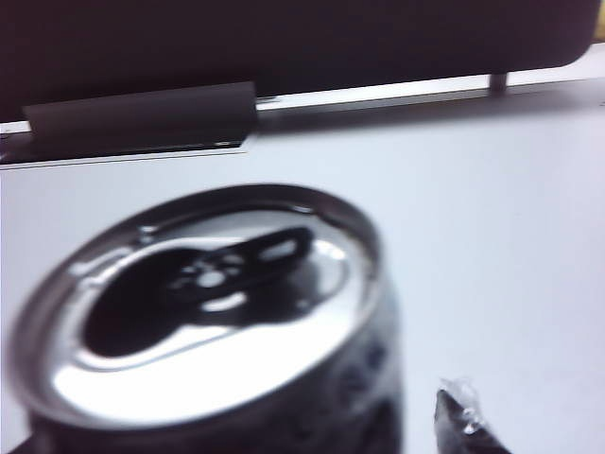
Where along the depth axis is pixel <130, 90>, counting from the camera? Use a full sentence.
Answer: In camera coordinates, pixel <130, 90> has a depth of 61.3 centimeters.
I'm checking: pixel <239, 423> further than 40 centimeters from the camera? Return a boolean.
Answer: false
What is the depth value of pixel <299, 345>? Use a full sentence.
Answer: In this image, the depth of pixel <299, 345> is roughly 24.3 centimeters.
